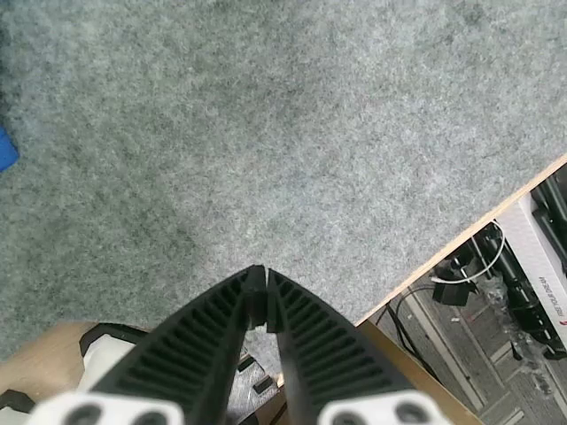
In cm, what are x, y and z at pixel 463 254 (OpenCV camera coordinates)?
(40.7, 9.9, 95.3)

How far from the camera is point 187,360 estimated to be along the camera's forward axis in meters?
0.089

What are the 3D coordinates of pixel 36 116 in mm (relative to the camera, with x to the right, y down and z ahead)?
(-112, -42, 175)

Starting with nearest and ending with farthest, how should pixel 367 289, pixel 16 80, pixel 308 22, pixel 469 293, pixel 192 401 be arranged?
pixel 192 401 → pixel 16 80 → pixel 308 22 → pixel 367 289 → pixel 469 293

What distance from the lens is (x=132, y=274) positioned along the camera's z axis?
0.194 metres

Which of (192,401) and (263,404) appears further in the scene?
(263,404)

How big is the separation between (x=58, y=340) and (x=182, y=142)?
0.372 ft

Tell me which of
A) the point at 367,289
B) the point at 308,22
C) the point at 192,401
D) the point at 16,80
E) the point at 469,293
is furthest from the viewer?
the point at 469,293

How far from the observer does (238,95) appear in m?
0.194

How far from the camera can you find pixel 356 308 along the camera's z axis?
8.92 inches

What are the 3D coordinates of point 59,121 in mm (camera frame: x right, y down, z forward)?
(-103, -41, 178)

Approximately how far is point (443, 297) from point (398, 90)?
2.925ft

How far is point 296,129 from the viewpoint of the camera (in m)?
0.203

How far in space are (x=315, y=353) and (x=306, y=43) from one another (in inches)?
6.20

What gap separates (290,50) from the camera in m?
0.197

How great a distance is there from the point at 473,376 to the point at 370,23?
3.695 feet

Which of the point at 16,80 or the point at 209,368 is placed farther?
the point at 16,80

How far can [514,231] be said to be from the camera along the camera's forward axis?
2.896 ft

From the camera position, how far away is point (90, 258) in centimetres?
18.8

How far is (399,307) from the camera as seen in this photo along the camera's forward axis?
100.2 centimetres

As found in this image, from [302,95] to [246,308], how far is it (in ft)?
0.400
